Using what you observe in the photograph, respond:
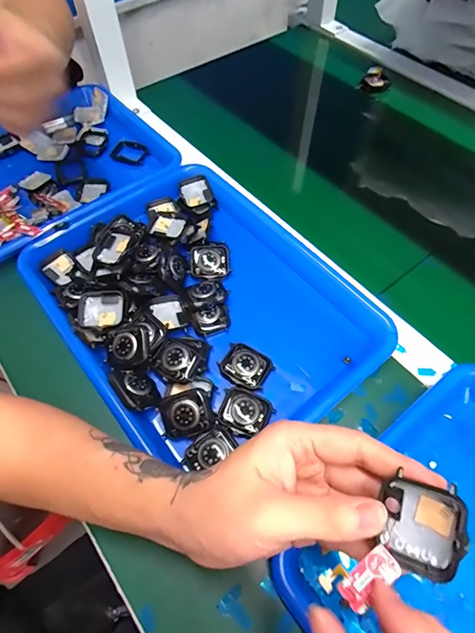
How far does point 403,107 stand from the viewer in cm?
61.4

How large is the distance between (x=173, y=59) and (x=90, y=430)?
126.6cm

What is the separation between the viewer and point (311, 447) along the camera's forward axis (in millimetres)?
207

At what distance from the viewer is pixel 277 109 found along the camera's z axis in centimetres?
81.0

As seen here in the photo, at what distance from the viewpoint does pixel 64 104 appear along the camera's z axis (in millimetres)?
542

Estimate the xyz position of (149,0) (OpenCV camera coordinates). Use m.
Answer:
(-0.221, -0.789, 0.934)

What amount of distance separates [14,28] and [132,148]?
0.627ft

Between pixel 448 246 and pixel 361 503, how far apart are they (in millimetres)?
998

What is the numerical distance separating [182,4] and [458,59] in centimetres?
81.2

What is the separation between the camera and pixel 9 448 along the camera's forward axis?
263mm

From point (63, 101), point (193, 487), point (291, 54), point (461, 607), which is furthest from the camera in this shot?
point (291, 54)

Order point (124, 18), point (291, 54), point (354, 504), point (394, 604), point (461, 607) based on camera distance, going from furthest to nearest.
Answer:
1. point (124, 18)
2. point (291, 54)
3. point (461, 607)
4. point (354, 504)
5. point (394, 604)

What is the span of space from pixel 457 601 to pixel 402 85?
0.671 meters

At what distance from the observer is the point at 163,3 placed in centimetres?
98.8

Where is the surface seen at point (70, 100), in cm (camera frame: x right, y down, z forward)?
(-24.5, -31.7, 55.0)

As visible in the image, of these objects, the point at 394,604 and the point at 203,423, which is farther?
the point at 203,423

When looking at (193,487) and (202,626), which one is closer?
(193,487)

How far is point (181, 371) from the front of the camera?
0.332 meters

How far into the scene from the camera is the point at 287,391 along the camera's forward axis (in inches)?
13.53

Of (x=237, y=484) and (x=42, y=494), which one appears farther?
(x=42, y=494)

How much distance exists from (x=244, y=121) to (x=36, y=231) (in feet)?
1.816

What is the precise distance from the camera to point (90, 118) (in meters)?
0.536

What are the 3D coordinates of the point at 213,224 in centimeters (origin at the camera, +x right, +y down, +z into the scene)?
(-2.7, -10.4, 42.2)
